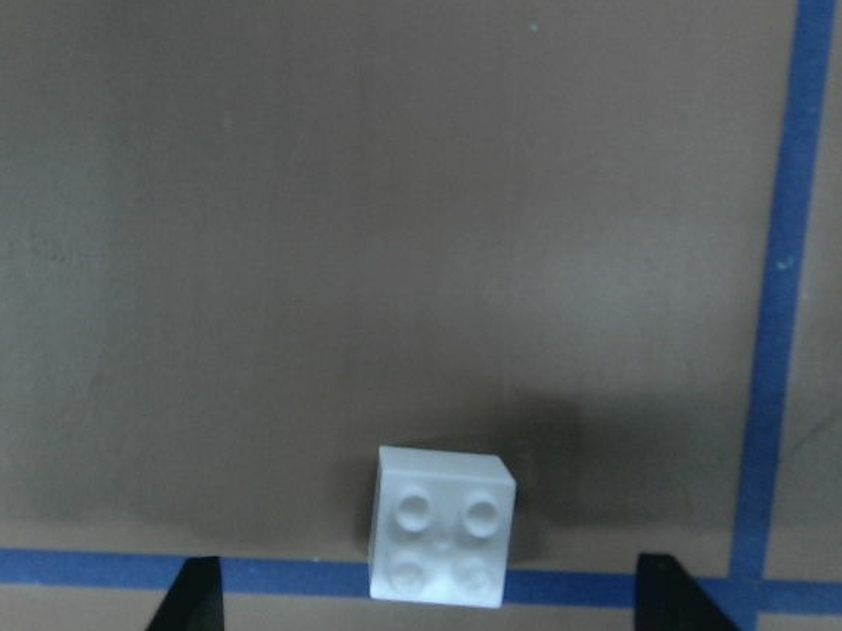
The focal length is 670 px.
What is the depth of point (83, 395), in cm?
17.2
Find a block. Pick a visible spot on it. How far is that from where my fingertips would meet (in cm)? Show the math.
Where the fingertips would meet: at (431, 565), depth ≈ 16.0 cm
Block: at (445, 503), depth ≈ 15.5 cm
Ahead = object depth - fingertip depth = 15.5 - 16.0 = -0.5 cm
Right of the fingertips ≈ 0.3 cm
Down from the fingertips ≈ -1.6 cm
Total distance = √(ahead² + right² + down²) = √((-0.5)² + 0.3² + (-1.6)²) = 1.7 cm
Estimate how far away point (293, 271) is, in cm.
16.9
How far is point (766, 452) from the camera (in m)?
0.177
